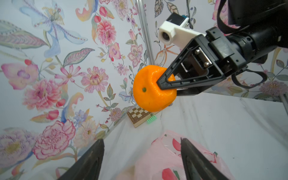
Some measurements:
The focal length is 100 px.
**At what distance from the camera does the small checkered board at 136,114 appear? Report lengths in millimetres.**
613 mm.

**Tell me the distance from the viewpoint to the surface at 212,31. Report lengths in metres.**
0.13 m.

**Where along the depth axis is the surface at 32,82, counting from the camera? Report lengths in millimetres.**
378 mm.

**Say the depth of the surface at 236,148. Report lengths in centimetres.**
37 cm.

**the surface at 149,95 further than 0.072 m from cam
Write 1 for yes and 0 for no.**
1

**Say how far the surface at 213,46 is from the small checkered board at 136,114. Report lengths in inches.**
21 in.

